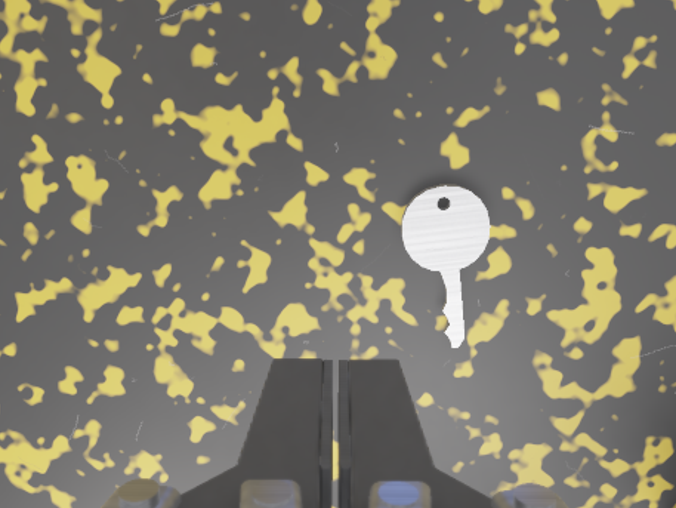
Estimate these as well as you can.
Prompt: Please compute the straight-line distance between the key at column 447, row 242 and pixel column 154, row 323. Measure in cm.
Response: approximately 9.5cm

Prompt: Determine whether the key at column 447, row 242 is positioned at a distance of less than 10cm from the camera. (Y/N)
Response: N

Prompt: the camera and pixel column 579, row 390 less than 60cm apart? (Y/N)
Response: Y

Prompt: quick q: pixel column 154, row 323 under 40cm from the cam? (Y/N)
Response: Y

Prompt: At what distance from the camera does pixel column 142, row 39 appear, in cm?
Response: approximately 20.7cm

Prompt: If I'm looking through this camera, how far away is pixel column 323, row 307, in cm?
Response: approximately 22.9cm

